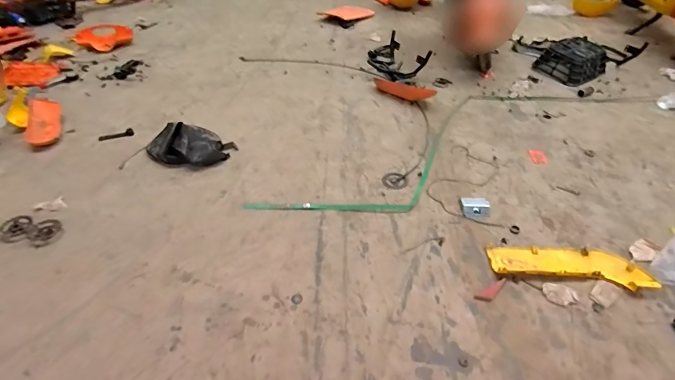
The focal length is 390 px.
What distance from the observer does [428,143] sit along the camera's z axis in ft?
4.916

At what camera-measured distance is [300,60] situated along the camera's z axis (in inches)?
82.58

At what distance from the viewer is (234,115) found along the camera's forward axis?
64.19 inches

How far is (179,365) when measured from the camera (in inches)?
33.83

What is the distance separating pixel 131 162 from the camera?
4.503 feet

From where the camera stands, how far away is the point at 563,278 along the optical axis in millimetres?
1022

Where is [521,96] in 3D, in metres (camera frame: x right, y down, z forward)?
(0.847, -0.429, 1.785)

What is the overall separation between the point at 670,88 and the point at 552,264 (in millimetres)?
1462

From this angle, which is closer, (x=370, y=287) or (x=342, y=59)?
(x=370, y=287)

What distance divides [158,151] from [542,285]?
1264mm

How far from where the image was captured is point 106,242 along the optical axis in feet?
3.623

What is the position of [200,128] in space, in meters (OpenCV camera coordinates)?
(-0.509, -0.231, 1.476)

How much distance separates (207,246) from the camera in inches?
43.78

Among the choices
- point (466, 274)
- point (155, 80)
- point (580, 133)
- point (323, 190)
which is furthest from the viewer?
point (155, 80)

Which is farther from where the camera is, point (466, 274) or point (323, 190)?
point (323, 190)

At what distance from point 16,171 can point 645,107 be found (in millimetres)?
2441

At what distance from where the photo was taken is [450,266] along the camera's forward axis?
1067 millimetres

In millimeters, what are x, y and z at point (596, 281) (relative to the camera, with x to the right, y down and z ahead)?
(675, 237, 1016)

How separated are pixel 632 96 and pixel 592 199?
2.865 ft

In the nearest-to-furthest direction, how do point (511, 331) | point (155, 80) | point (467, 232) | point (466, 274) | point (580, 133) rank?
point (511, 331) < point (466, 274) < point (467, 232) < point (580, 133) < point (155, 80)

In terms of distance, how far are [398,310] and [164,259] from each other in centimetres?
63.2

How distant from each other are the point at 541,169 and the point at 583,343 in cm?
66.1

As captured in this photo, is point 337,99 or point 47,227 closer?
point 47,227
